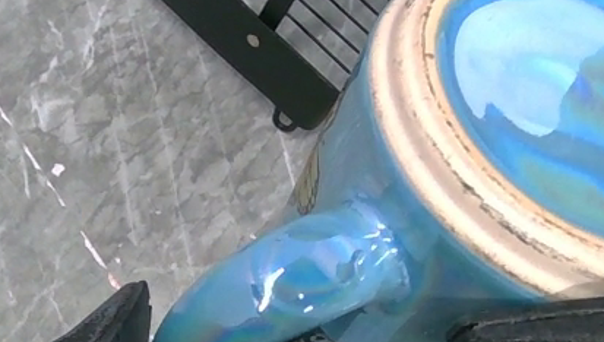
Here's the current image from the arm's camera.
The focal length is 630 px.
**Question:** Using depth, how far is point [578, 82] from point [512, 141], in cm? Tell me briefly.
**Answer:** The distance is about 2.5 centimetres.

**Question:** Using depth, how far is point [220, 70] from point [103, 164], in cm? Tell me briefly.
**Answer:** The distance is about 10.0 centimetres.

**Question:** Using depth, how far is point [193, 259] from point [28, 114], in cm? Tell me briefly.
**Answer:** The distance is about 12.4 centimetres.

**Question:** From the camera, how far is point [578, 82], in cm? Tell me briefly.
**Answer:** 12.6 centimetres, roughly.

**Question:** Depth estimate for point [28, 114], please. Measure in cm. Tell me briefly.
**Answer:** 34.5 centimetres, roughly.

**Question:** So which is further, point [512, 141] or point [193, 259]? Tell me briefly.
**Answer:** Point [193, 259].

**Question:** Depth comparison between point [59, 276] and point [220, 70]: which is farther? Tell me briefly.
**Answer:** Point [220, 70], by depth.

